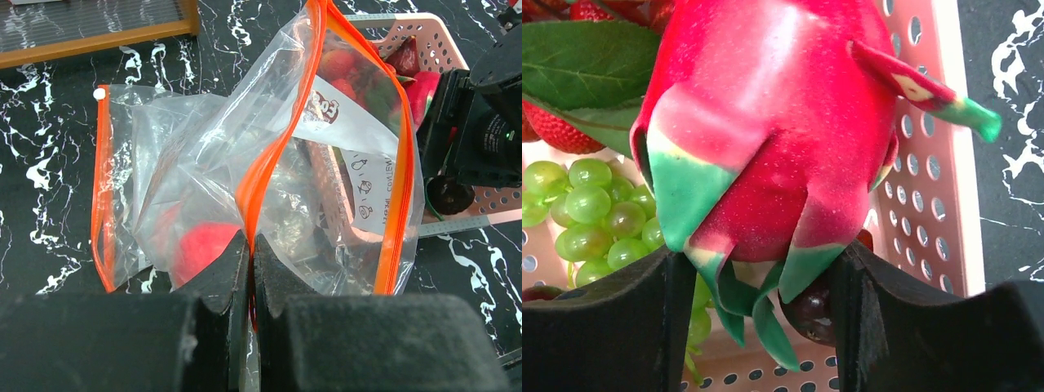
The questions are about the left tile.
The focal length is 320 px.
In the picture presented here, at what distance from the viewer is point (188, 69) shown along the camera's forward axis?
457mm

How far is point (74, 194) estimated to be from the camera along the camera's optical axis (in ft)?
1.218

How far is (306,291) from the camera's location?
81mm

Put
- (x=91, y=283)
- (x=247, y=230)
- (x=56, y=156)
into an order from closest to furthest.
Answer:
(x=247, y=230)
(x=91, y=283)
(x=56, y=156)

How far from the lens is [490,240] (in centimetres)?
39.8

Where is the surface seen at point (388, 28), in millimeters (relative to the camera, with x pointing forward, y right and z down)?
(495, 208, -265)

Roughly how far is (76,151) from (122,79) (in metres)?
0.122

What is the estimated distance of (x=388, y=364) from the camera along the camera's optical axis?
0.095ft

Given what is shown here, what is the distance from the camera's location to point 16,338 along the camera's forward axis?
0.031 m

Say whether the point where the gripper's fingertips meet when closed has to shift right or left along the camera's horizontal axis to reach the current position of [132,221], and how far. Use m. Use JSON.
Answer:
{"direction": "left", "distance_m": 0.138}

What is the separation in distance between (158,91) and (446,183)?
0.380 m

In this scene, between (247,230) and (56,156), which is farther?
(56,156)

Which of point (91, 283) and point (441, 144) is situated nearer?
point (441, 144)

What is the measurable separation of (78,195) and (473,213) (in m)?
0.472

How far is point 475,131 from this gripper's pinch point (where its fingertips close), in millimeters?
242

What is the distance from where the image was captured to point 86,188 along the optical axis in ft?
1.232

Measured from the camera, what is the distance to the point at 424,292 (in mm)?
383

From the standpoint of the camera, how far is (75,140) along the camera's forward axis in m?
0.398

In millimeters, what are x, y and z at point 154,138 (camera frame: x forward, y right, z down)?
(406, -127, -76)

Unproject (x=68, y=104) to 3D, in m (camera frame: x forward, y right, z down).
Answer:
(0.416, -0.246, -0.123)

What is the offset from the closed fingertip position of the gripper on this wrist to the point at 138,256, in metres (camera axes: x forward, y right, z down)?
(0.202, -0.126, 0.045)

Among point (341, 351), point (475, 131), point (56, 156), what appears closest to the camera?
point (341, 351)

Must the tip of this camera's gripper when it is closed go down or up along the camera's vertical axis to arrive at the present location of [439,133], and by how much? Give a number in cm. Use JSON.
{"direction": "up", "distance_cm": 7.8}

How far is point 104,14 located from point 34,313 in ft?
1.882

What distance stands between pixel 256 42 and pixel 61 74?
283mm

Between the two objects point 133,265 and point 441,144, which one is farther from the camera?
point 133,265

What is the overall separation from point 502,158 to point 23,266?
1.526ft
